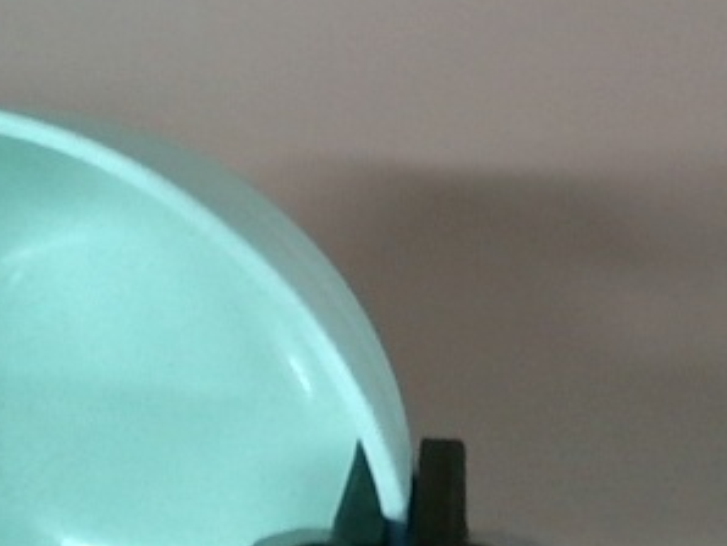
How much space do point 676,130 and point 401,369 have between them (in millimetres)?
111

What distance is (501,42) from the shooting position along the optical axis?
0.862 feet

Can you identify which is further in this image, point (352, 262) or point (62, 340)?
point (352, 262)

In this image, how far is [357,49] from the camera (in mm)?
272

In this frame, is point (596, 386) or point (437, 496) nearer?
point (437, 496)

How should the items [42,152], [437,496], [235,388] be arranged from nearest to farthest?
[437,496] → [42,152] → [235,388]

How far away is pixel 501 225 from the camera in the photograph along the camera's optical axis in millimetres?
279

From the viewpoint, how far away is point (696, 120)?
25.7 cm

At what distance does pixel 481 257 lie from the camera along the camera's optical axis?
0.283 metres

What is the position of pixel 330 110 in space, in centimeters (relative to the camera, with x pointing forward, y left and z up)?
(28.0, 0.9, 4.8)

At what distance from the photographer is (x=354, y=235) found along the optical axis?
0.951 feet

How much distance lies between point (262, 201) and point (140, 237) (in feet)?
0.120

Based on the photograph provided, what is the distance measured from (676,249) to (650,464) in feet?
0.227

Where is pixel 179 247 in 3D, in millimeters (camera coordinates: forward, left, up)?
(187, 35, 5)

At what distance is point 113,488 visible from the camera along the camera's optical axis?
0.654 feet

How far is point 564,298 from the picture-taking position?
28.2cm

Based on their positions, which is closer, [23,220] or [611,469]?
[23,220]

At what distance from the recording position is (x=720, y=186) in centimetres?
26.2

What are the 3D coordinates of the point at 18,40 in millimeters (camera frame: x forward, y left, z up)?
(294, 104, 71)

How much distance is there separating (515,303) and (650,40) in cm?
8.8

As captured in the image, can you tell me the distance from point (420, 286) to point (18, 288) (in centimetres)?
12.9

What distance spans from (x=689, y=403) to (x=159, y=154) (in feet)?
0.642

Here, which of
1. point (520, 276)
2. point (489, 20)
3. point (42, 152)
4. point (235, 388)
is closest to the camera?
point (42, 152)
